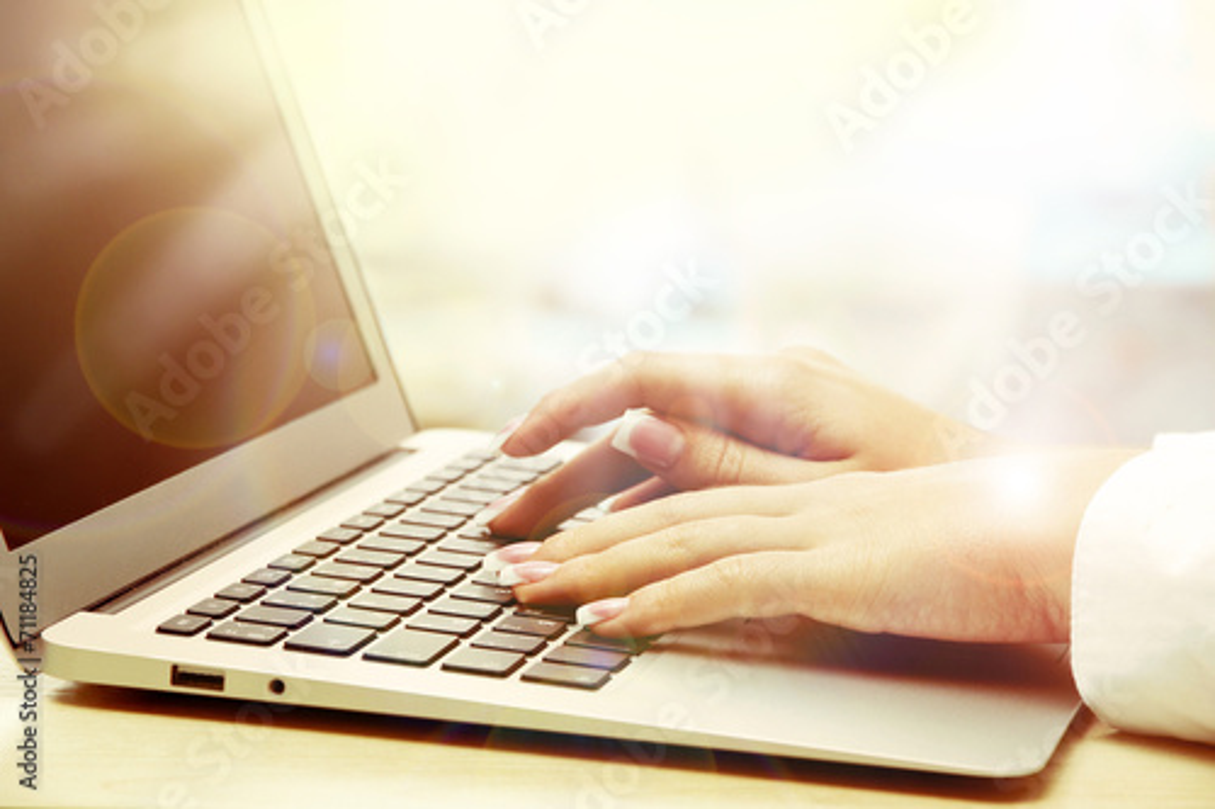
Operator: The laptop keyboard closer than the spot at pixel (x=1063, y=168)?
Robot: Yes.
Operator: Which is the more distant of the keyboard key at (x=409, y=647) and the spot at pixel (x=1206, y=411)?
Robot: spot at pixel (x=1206, y=411)
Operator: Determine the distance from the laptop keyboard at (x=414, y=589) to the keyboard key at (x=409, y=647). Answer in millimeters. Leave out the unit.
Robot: 41
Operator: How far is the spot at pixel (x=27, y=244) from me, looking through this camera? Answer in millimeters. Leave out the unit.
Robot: 493
